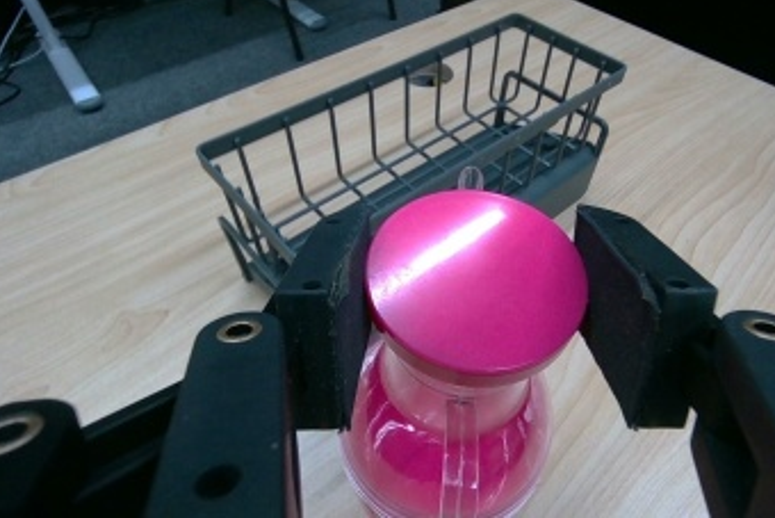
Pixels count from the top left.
Input: Find the true width of the round pink lid. Reply in plain English.
Output: The span of the round pink lid from edge to edge is 1.5 in.
Input: what depth is the round pink lid at
Reply in plain English.
Output: Measured from the camera, the round pink lid is 3.4 in away.
